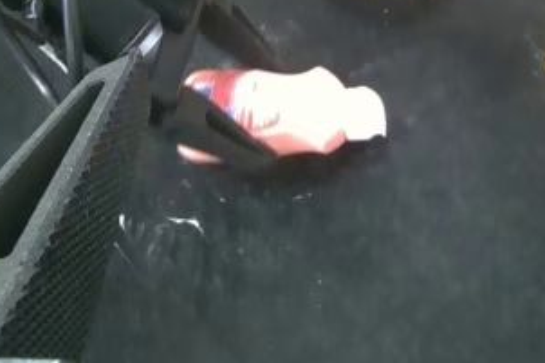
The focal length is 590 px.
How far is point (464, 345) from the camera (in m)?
0.26
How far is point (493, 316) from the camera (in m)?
0.26
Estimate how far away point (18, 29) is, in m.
0.26
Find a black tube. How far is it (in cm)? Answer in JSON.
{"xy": [22, 55], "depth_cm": 25.0}
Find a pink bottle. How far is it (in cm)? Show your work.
Pixel: (304, 114)
Opposite edges: (285, 74), (287, 153)
Size in the image = sqrt((287 - 285)^2 + (153 - 74)^2) = 79 px
Real size: about 4.3 cm
Depth = focal length * real size / size in the image = 590 * 4.3 / 79 = 32.1 cm
